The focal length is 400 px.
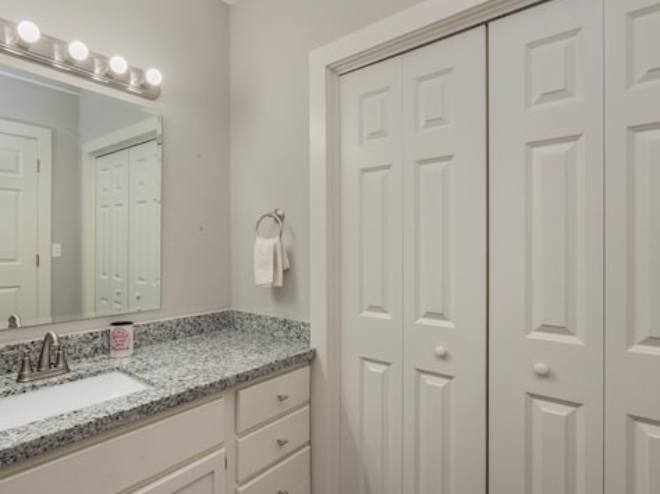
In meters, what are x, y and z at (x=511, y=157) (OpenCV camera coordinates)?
(0.54, -0.27, 1.24)

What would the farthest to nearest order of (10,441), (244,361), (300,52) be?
(300,52) → (244,361) → (10,441)

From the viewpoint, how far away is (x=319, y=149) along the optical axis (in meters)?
1.59

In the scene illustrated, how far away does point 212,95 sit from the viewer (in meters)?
1.91

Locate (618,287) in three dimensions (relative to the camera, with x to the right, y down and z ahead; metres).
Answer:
(0.75, 0.11, 1.10)

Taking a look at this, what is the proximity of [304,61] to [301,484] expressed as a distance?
1.76m

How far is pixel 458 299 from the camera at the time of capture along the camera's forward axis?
1.34 meters

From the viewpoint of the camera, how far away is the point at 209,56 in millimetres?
1893

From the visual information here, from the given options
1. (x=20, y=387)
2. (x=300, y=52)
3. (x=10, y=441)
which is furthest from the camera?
(x=300, y=52)

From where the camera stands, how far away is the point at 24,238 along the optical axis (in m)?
1.29

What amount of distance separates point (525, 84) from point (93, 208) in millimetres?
1550

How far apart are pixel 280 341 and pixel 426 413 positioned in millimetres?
674

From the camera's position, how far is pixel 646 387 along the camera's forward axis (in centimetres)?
107

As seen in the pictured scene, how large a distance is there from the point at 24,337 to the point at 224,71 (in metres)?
1.47

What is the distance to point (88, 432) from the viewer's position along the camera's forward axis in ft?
2.95

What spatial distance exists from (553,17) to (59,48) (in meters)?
1.63

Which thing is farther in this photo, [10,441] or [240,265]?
[240,265]

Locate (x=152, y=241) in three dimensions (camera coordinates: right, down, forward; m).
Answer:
(-0.78, -0.02, 1.66)

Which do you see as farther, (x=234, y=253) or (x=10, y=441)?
(x=234, y=253)

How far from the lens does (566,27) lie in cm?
116

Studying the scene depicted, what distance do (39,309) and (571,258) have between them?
67.5 inches

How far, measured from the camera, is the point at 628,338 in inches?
42.9

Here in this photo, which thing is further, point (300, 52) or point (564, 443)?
point (300, 52)
